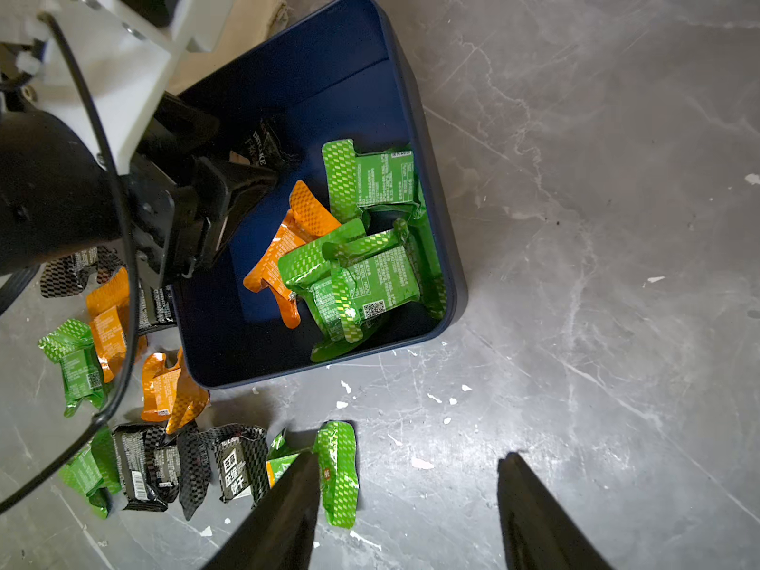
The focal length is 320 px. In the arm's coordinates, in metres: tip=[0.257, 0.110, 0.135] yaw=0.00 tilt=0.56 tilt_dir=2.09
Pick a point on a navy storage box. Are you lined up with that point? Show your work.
Navy storage box: at (328, 78)
Where the gripper would land: (457, 368)
Error right in the picture ~ -0.093 m
Error up in the picture ~ 0.196 m
Picture right, in the arm's axes = (cos(yaw), sin(yaw)) = (cos(0.00), sin(0.00)) = (1.000, 0.000)
Picture up, in the arm's axes = (-sin(yaw), cos(yaw)) = (0.000, 1.000)
Move = error right * picture right + error up * picture up = -0.093 * (1.000, 0.000) + 0.196 * (0.000, 1.000) = (-0.093, 0.196) m
New position = tip + move = (0.257, 0.110) + (-0.093, 0.196) = (0.164, 0.306) m
Distance to move = sqrt((-0.093)**2 + 0.196**2) = 0.217 m
Lined up (within 0.02 m)? 0.217 >= 0.02, so no
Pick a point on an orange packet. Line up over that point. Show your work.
Orange packet: at (109, 299)
Where the gripper would land: (457, 368)
Error right in the picture ~ -0.340 m
Error up in the picture ~ 0.040 m
Picture right, in the arm's axes = (cos(yaw), sin(yaw)) = (cos(0.00), sin(0.00)) = (1.000, 0.000)
Picture up, in the arm's axes = (-sin(yaw), cos(yaw)) = (0.000, 1.000)
Move = error right * picture right + error up * picture up = -0.340 * (1.000, 0.000) + 0.040 * (0.000, 1.000) = (-0.340, 0.040) m
New position = tip + move = (0.257, 0.110) + (-0.340, 0.040) = (-0.083, 0.150) m
Distance to move = sqrt((-0.340)**2 + 0.040**2) = 0.342 m
Lined up before the move (within 0.02 m)? 0.342 >= 0.02, so no
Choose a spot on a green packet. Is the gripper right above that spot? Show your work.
Green packet: at (68, 349)
Where the gripper would land: (457, 368)
Error right in the picture ~ -0.382 m
Error up in the picture ~ -0.006 m, ignoring height (the point only appears above the landing spot because of the viewpoint)
Picture right, in the arm's axes = (cos(yaw), sin(yaw)) = (cos(0.00), sin(0.00)) = (1.000, 0.000)
Picture up, in the arm's axes = (-sin(yaw), cos(yaw)) = (0.000, 1.000)
Move = error right * picture right + error up * picture up = -0.382 * (1.000, 0.000) + (-0.006) * (0.000, 1.000) = (-0.382, -0.006) m
New position = tip + move = (0.257, 0.110) + (-0.382, -0.006) = (-0.125, 0.104) m
Distance to move = sqrt((-0.382)**2 + (-0.006)**2) = 0.382 m
Lined up (within 0.02 m)? 0.382 >= 0.02, so no
